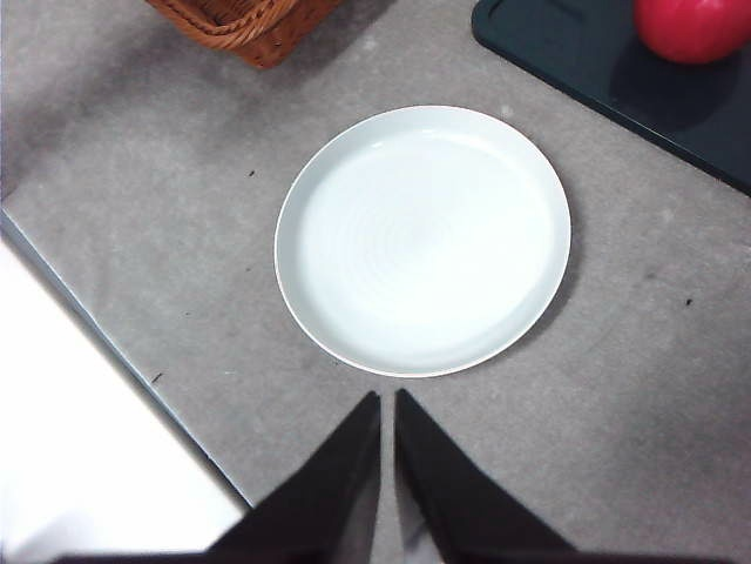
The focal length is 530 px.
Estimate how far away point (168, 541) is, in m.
0.313
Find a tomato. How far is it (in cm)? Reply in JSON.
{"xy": [695, 32], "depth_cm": 31.0}
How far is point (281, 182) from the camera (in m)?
0.386
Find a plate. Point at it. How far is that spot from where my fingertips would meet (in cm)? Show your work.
Where the fingertips would meet: pixel (389, 407), depth ≈ 12.3 cm
Plate: pixel (424, 237), depth ≈ 34.5 cm
Forward = object depth - fingertip depth = 34.5 - 12.3 = 22.2 cm
Right of the fingertips ≈ 2.5 cm
Down from the fingertips ≈ -5.7 cm
Total distance = √(forward² + right² + down²) = √(22.2² + 2.5² + (-5.7)²) = 23.1 cm
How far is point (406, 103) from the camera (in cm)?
38.8
